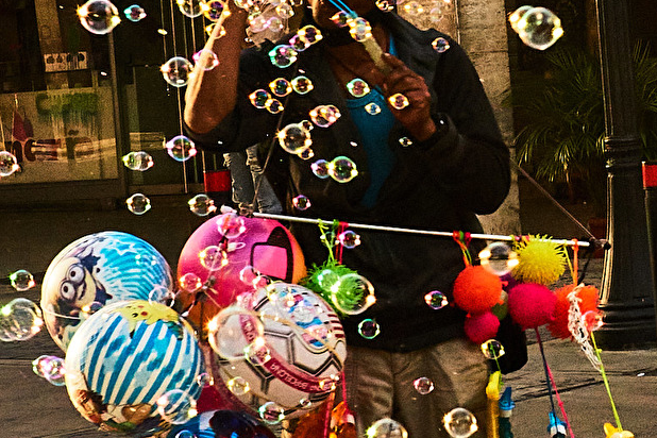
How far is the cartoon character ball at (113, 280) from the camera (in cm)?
490.2
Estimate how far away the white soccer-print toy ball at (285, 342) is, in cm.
436.7
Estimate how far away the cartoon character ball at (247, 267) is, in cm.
461.3
